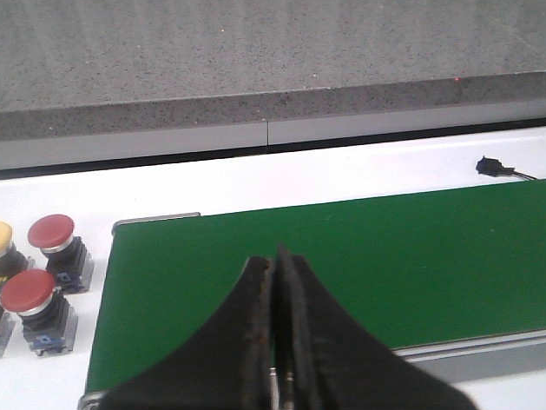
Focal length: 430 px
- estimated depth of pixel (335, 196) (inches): 20
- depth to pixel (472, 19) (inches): 25
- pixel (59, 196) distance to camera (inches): 20
